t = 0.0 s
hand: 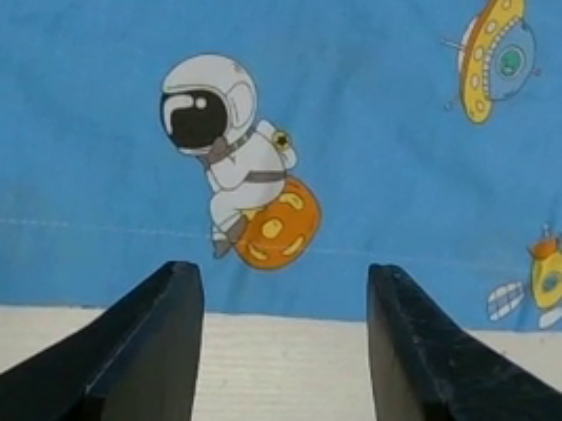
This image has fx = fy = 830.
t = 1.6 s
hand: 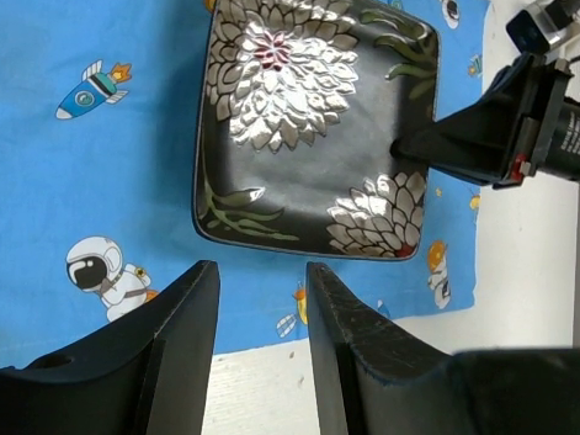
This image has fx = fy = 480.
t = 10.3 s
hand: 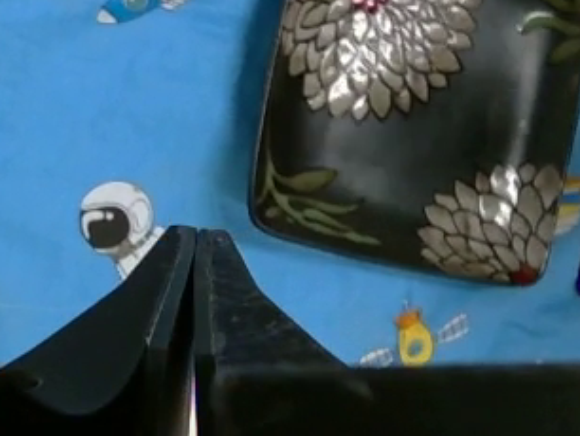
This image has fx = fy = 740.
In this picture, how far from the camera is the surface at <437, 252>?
41.0 centimetres, roughly.

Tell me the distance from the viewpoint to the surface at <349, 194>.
39.4 centimetres or so.

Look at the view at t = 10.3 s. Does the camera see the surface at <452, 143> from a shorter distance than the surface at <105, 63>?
No

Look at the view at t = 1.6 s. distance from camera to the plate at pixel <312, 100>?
The depth is 35.4 centimetres.

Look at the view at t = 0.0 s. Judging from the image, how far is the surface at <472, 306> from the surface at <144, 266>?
15.1 centimetres or so.

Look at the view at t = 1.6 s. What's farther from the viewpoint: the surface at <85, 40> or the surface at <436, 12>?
The surface at <436, 12> sits farther back.

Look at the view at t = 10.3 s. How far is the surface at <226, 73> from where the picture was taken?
Close to 36.7 centimetres.

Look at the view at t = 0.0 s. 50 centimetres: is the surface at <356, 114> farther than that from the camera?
No

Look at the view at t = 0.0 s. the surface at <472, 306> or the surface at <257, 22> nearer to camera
Pretty sure it's the surface at <257, 22>.

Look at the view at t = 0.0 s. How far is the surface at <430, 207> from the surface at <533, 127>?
6.0 centimetres or so.

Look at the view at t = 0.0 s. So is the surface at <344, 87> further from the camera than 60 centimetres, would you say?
No

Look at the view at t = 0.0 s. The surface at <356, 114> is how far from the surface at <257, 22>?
5.3 centimetres or so.

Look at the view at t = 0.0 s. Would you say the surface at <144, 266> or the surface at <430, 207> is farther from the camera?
I'd go with the surface at <430, 207>.

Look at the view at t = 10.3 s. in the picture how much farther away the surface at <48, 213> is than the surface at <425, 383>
Just about 30.4 centimetres.

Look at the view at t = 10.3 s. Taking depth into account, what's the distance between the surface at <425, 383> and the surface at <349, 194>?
It comes to 36.0 centimetres.

